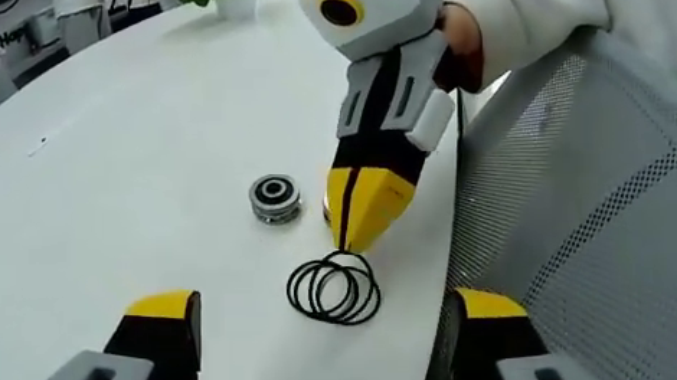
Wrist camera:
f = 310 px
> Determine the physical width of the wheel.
approximately 41 mm
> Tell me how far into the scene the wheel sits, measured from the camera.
approximately 237 mm
